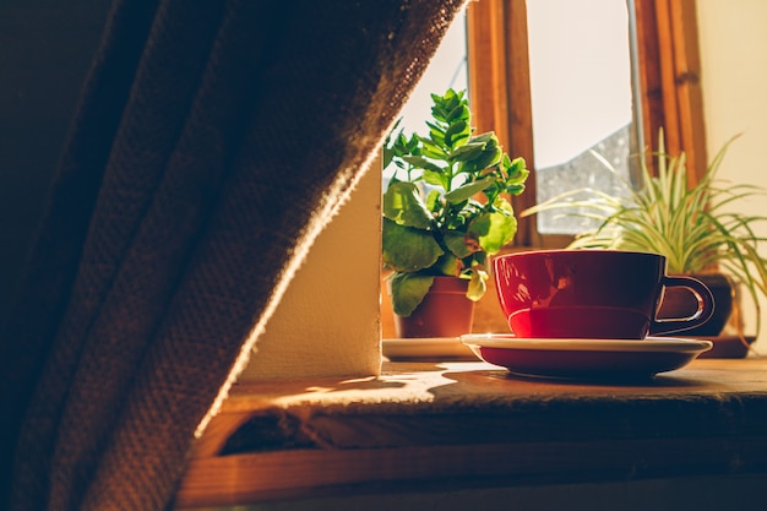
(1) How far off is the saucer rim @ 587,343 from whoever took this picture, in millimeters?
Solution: 385
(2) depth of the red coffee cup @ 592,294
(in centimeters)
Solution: 42.6
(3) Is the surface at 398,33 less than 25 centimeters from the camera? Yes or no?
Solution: no
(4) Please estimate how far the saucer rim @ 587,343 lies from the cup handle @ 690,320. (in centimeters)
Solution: 12.5
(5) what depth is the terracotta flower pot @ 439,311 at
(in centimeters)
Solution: 68.8
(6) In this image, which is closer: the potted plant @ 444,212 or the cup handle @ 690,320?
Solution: cup handle
